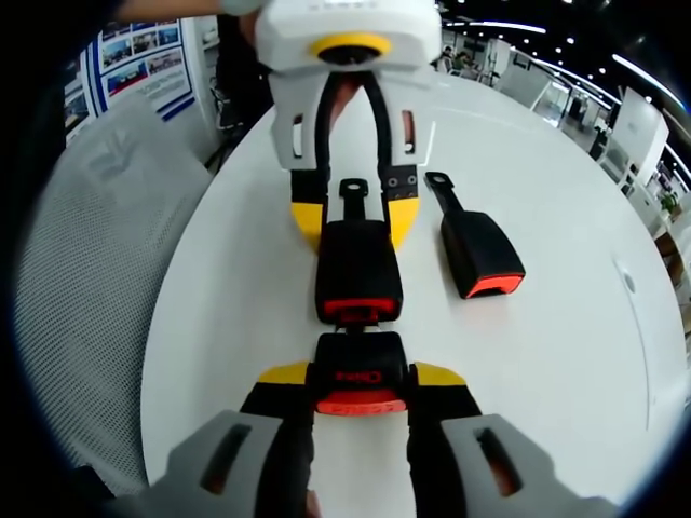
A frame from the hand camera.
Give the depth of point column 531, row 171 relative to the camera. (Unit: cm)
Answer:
That's 27.1 cm.
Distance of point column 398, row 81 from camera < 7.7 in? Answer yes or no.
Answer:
yes
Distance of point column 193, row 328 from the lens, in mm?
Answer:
139 mm from the camera.
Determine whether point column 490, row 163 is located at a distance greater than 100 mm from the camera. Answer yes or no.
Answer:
yes
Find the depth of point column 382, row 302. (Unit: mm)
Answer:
About 124 mm.
